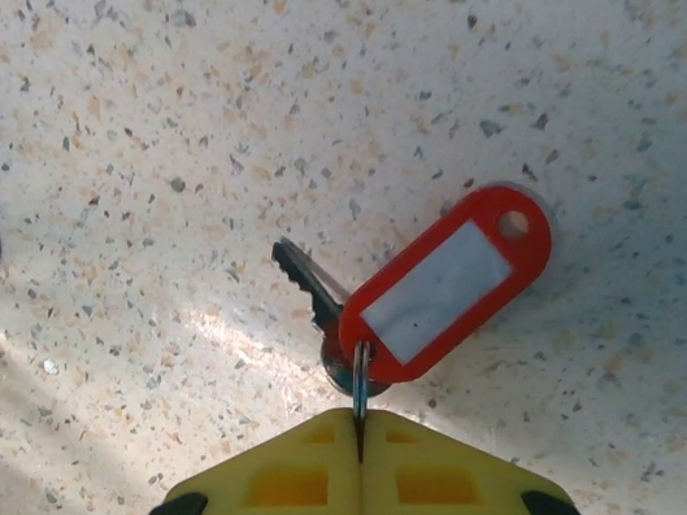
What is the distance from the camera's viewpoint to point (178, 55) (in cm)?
11.4

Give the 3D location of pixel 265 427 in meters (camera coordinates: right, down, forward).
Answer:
(-0.019, 0.041, 0.125)

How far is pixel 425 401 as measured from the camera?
115 millimetres

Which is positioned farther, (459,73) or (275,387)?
(275,387)

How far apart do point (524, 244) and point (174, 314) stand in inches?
3.25

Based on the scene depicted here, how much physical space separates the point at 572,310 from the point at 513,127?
4.0 centimetres

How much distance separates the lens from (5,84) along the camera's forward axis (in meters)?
0.124

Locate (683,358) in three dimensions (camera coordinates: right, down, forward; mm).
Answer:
(69, 21, 101)

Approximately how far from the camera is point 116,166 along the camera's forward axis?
0.399ft

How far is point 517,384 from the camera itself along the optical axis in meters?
0.110

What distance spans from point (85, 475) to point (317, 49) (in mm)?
126

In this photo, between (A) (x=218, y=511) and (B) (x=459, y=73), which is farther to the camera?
(B) (x=459, y=73)

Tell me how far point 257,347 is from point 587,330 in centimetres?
7.3

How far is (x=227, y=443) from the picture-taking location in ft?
0.420

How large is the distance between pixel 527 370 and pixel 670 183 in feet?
0.155

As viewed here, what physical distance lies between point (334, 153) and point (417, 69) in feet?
0.080

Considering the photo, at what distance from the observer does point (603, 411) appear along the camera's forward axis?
0.107 m

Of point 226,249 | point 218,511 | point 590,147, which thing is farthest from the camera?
point 226,249

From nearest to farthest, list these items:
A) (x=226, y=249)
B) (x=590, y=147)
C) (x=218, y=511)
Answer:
(x=218, y=511), (x=590, y=147), (x=226, y=249)

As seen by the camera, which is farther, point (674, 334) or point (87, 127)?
point (87, 127)

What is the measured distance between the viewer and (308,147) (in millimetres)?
111

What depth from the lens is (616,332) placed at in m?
0.103

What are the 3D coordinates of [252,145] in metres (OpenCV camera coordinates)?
(-0.020, -0.025, 0.113)
